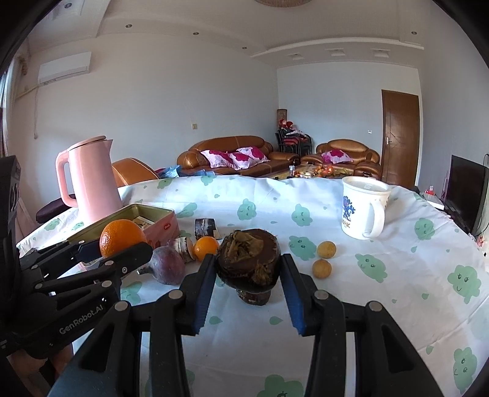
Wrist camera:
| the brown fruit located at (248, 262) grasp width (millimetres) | 39 |
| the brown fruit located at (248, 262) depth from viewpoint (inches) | 4 |
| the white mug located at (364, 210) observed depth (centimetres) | 27 |
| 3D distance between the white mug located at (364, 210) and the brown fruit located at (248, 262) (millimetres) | 257 |
